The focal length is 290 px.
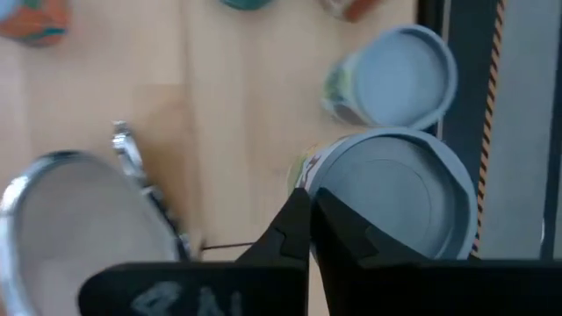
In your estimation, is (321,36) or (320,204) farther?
(321,36)

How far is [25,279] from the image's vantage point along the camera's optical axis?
0.795 ft

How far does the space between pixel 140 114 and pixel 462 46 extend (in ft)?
1.16

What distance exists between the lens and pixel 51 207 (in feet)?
0.79

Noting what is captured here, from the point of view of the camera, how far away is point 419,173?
11.1cm

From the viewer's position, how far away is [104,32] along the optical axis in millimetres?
261

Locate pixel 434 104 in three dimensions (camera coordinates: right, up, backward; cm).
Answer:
(9.9, 3.4, -18.1)

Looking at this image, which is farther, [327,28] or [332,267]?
[327,28]

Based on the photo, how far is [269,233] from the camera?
70mm

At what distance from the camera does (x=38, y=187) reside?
235 mm

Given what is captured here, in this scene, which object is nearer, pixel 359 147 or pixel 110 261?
pixel 359 147

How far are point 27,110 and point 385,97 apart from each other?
12.03 inches

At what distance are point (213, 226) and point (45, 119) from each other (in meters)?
0.18

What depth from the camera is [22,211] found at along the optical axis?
0.785ft

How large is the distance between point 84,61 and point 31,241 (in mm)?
166

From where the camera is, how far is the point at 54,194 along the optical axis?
236 mm

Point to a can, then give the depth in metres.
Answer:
(386, 197), 0.111 metres

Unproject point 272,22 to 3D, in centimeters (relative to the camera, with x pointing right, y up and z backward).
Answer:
(-0.5, 11.4, -24.0)
